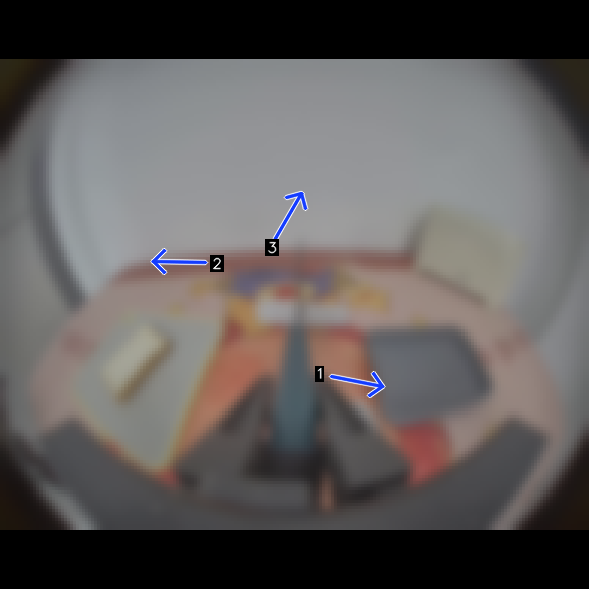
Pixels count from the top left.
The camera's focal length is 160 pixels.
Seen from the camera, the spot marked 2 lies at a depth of 54.2 centimeters.
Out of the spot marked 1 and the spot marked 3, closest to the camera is the spot marked 1.
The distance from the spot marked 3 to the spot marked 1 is 40.0 centimeters.
